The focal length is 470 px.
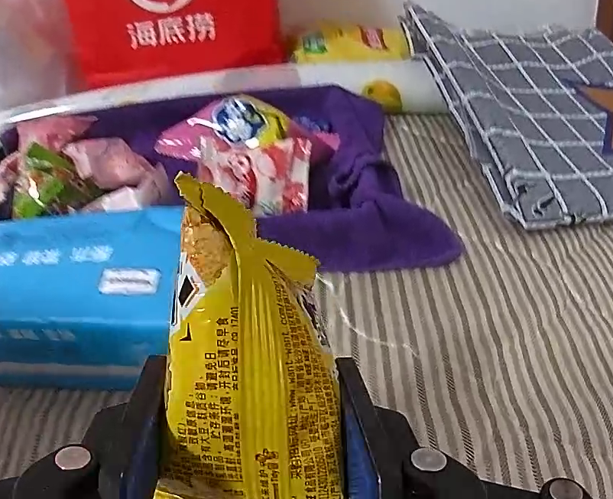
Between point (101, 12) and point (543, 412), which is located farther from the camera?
point (101, 12)

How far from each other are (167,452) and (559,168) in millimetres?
342

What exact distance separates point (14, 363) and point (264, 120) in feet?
0.722

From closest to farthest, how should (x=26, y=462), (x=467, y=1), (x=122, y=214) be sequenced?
(x=26, y=462)
(x=122, y=214)
(x=467, y=1)

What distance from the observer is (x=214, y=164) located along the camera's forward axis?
301 mm

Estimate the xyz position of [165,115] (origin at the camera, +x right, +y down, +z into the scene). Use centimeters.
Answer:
(-13.2, -12.9, 42.1)

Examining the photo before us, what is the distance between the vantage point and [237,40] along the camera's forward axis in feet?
1.461

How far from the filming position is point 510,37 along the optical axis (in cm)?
46.2

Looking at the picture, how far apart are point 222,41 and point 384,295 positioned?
12.72 inches

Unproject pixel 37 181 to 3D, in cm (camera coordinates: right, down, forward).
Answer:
(-18.6, -4.9, 28.8)

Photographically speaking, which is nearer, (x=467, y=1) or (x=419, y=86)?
(x=419, y=86)

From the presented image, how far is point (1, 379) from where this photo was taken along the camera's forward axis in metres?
0.213

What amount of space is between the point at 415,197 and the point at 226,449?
288 millimetres

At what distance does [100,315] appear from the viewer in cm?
18.6

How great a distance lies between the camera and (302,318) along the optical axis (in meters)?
0.099

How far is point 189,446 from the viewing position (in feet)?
0.275

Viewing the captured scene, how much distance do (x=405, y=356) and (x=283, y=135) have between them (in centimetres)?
16.7

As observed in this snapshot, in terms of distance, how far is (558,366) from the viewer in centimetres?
22.4

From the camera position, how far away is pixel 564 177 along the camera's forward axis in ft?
1.028

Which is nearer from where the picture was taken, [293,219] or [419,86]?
[293,219]

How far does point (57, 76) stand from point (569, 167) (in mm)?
535

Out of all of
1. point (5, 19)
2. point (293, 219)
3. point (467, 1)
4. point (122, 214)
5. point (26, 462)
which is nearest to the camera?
point (26, 462)

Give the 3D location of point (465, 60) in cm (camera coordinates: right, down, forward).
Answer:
(14.6, -16.8, 38.3)
